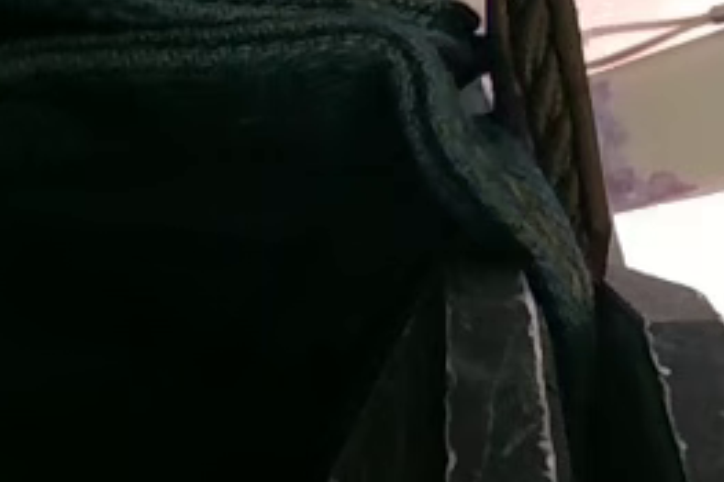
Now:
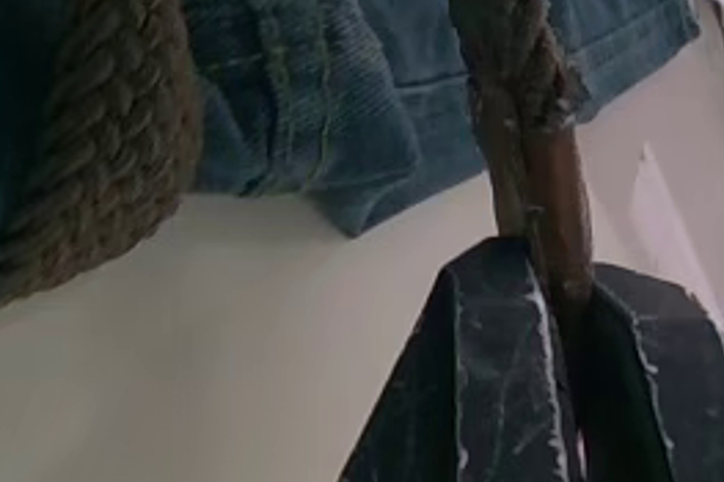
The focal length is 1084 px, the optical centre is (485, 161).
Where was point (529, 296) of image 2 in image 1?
on the gripper
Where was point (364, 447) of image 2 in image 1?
on the gripper
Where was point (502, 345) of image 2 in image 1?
on the gripper
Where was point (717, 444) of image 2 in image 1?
on the gripper
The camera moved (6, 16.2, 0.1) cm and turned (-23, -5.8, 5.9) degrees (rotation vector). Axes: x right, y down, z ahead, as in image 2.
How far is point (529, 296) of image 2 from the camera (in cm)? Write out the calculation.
Match in image 1: it moves with the camera, so can't triangulate
Depth by eye ≈ 8.3 cm
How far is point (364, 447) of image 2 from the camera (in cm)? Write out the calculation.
Match in image 1: it moves with the camera, so can't triangulate
Depth by eye ≈ 6.9 cm
